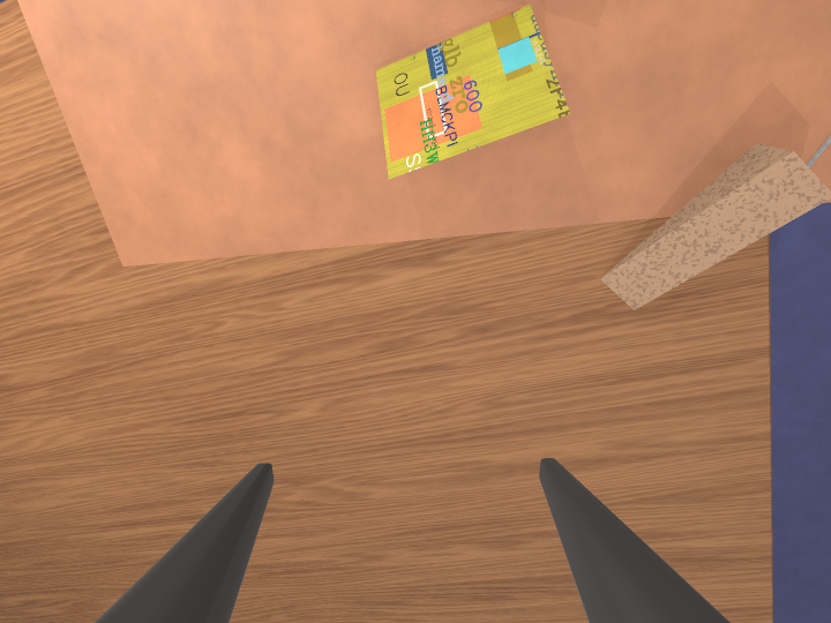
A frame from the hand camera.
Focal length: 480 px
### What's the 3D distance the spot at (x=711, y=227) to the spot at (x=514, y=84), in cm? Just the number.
17.6

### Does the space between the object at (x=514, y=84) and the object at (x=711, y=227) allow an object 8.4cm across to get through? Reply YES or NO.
YES

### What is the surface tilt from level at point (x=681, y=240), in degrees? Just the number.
19

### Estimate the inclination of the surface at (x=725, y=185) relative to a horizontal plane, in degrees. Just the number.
90

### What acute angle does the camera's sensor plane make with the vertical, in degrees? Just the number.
64

